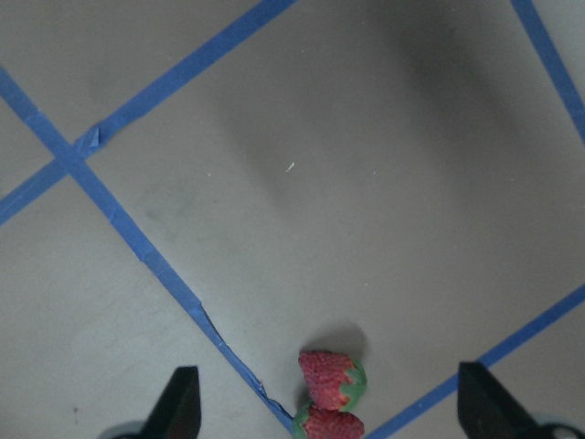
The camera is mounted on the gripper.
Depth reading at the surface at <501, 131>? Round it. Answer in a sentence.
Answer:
The distance between the camera and the surface at <501, 131> comes out to 23 cm.
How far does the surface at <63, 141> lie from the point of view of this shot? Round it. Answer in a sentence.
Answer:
The distance between the lens and the surface at <63, 141> is 21 cm.
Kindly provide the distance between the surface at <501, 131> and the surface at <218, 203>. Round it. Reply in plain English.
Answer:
Straight-line distance, the surface at <501, 131> to the surface at <218, 203>: 16 cm.
